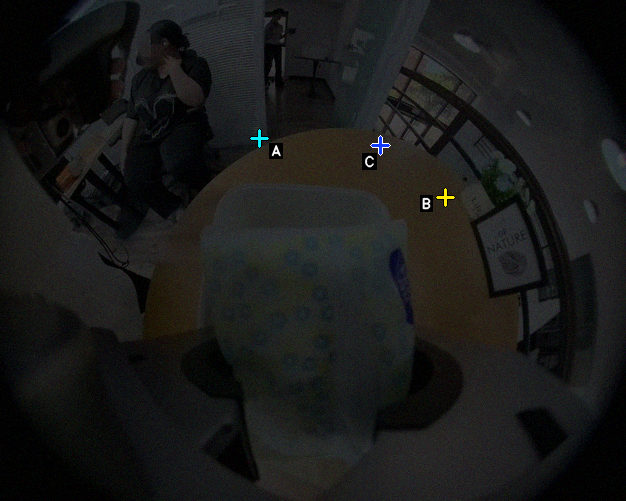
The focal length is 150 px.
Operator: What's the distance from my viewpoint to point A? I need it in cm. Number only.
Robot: 126.3
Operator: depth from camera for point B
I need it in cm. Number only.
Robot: 28.2
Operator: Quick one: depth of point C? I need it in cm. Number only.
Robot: 30.5
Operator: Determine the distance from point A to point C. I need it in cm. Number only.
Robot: 148.7
